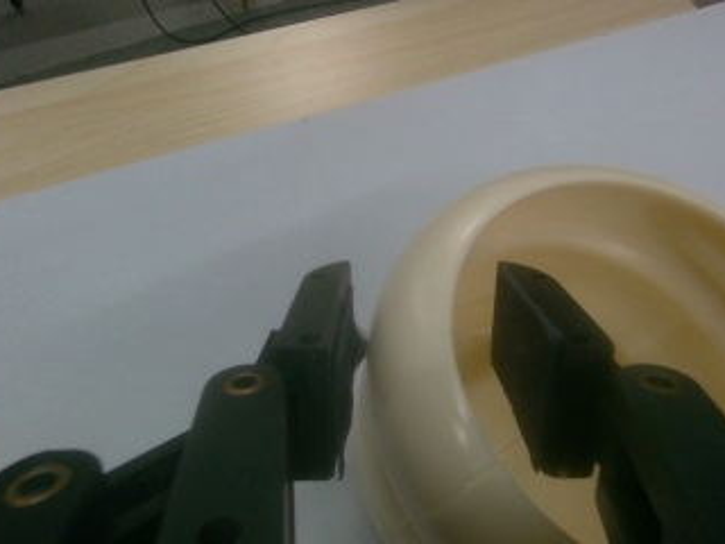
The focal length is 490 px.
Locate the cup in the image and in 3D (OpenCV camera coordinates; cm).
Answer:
(667, 261), at (7.0, -0.2, 11.0)

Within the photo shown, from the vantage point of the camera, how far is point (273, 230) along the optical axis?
0.694 ft

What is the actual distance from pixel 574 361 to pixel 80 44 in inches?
58.79

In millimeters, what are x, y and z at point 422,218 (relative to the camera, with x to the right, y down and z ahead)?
(27, -24, 220)

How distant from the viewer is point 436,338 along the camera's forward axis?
7.6 centimetres

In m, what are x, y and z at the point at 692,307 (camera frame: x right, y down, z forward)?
(0.078, 0.008, 0.113)

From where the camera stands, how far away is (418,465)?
7.1 cm

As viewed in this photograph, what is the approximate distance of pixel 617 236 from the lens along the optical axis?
111 mm

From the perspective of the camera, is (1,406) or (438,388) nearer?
(438,388)

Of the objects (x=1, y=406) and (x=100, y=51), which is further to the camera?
(x=100, y=51)

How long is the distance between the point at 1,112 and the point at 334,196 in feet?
0.618

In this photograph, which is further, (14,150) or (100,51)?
(100,51)

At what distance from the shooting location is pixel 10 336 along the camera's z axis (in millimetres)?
181

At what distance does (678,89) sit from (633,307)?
22.1 cm

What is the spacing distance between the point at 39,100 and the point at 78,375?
174 millimetres

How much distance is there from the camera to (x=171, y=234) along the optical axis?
0.678ft

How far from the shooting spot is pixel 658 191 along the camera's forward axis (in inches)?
3.75

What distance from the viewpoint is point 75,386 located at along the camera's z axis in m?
0.174
